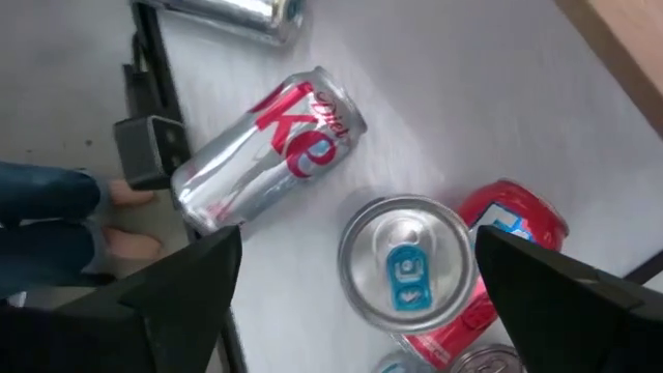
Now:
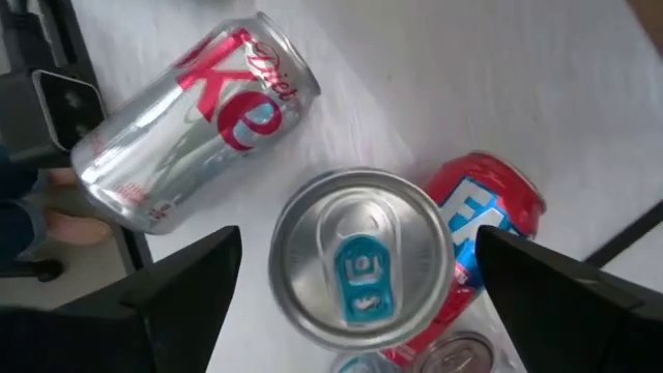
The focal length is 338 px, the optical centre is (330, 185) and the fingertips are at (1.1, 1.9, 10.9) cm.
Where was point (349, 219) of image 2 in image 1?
[397, 233]
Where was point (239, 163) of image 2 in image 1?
[299, 187]
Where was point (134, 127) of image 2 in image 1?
[219, 159]
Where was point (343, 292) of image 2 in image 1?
[392, 287]
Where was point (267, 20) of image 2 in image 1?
[325, 73]
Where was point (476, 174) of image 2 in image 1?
[503, 199]
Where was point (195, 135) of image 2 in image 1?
[264, 165]
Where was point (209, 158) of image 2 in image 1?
[276, 183]
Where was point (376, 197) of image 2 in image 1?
[418, 217]
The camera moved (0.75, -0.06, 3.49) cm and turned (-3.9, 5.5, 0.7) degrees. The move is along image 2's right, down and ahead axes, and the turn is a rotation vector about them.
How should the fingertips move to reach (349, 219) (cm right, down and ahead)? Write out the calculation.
Same point in image 1: (397, 233)
Lens distortion: small
With the camera's turn undone = (397, 233) rotated by (3.9, -5.5, -0.7) degrees = (364, 209)
Parallax in x = 364 − 349 = 15 px
Pixels from centre = 364 − 330 = 34 px
Depth = (focal length × move right − pixels from centre × move ahead) ÷ parallax = (338 × 0.75 − 34 × 3.49) ÷ 15 = (253.5 − 118.66) ÷ 15 = 134.84 ÷ 15 = 9.0 cm
Right of the camera = (x − centre x) × depth ÷ focal length = (349 − 330) × 9.0 ÷ 338 = 0.5 cm
Down from the camera = (y − centre y) × depth ÷ focal length = (219 − 185) × 9.0 ÷ 338 = 0.9 cm
From the fingertips = (right, down, depth) − fingertips = (0.5, 0.9, 9.0) − (1.1, 1.9, 10.9) = (-0.6, -1.0, -1.9) cm
Would closing now pinch that exact spot? maybe
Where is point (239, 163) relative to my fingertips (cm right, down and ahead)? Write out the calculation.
Same point in image 1: (299, 187)
Lens distortion: small
With the camera's turn undone = (299, 187) rotated by (3.9, -5.5, -0.7) degrees = (266, 164)
Parallax in x = 266 − 239 = 27 px
Pixels from centre = 266 − 330 = -64 px
Depth = (focal length × move right − pixels from centre × move ahead) ÷ parallax = (338 × 0.75 − (-64) × 3.49) ÷ 27 = (253.5 − (-223.36)) ÷ 27 = 476.86 ÷ 27 = 17.7 cm
Right of the camera = (x − centre x) × depth ÷ focal length = (239 − 330) × 17.7 ÷ 338 = -4.8 cm
Down from the camera = (y − centre y) × depth ÷ focal length = (163 − 185) × 17.7 ÷ 338 = -1.2 cm
From the fingertips = (right, down, depth) − fingertips = (-4.8, -1.2, 17.7) − (1.1, 1.9, 10.9) = (-5.9, -3.1, 6.8) cm
Would closing now pinch that exact spot? no
